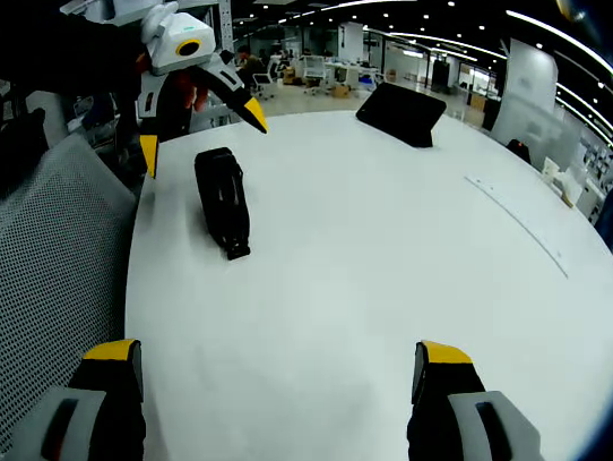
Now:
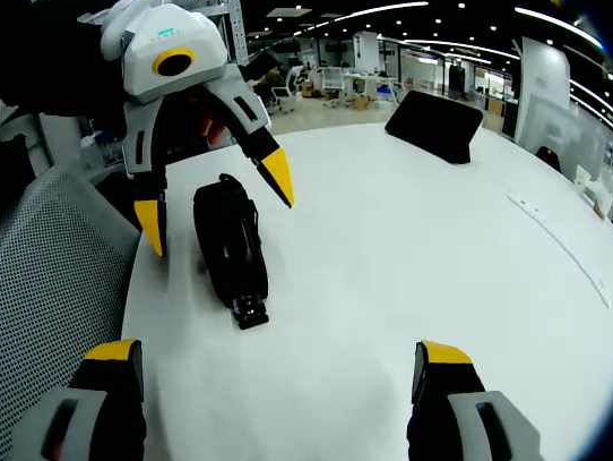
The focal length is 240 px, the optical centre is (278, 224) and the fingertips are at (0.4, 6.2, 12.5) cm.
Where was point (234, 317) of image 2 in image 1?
[223, 249]
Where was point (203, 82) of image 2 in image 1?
[199, 63]
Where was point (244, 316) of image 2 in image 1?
[232, 247]
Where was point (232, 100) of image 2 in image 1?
[219, 73]
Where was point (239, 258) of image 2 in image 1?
[229, 202]
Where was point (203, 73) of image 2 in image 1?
[203, 56]
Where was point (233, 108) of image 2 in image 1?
[220, 77]
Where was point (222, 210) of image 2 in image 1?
[218, 164]
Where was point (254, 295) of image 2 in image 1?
[239, 232]
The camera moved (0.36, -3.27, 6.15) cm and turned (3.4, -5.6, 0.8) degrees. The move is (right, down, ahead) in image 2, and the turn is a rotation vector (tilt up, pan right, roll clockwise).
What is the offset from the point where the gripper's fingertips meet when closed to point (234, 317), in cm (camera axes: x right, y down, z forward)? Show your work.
Same point in image 1: (223, 249)
Lens distortion: too large to triangulate
Depth ≈ 18.3 cm
Right of the camera ≈ -3.5 cm
Down from the camera ≈ 7.6 cm
From the fingertips = (right, down, depth) - fingertips = (-3.5, 7.6, 18.3) - (0.4, 6.2, 12.5) = (-3.9, 1.4, 5.8) cm
Is that point where the fingertips would close? no
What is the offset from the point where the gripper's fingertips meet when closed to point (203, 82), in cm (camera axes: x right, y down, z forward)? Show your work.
Same point in image 1: (199, 63)
Lens distortion: too large to triangulate
Depth ≈ 15.5 cm
Right of the camera ≈ -5.8 cm
Down from the camera ≈ -11.0 cm
From the fingertips = (right, down, depth) - fingertips = (-5.8, -11.0, 15.5) - (0.4, 6.2, 12.5) = (-6.2, -17.2, 3.0) cm
Is that point where the fingertips would close? no
